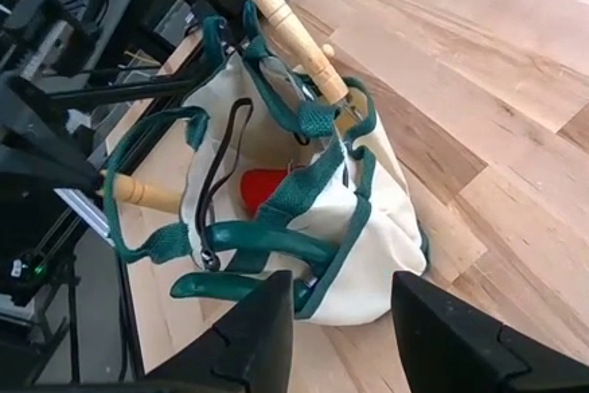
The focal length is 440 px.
### Lateral offset, tool tip to the wooden handle at (292,34)?
left 0.022 m

### Does the robot need to move its hand up or down, as its camera sees things, to point at the wooden handle at (292,34)?
up

### Straight-line distance, gripper fingertips to the bag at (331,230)?
0.132 m

### Along the direction of approach, how far does the wooden handle at (292,34) lie ahead of the tips?
0.223 m

